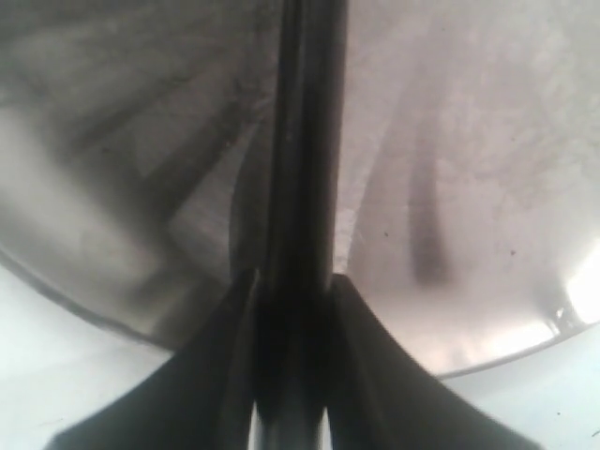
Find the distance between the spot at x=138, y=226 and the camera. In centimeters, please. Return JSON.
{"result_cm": 11.0}
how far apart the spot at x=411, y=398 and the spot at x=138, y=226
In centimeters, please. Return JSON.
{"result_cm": 7.1}
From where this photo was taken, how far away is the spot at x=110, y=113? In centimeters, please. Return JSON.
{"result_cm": 9.8}
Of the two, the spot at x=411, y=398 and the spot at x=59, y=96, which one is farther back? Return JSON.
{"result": "spot at x=59, y=96"}
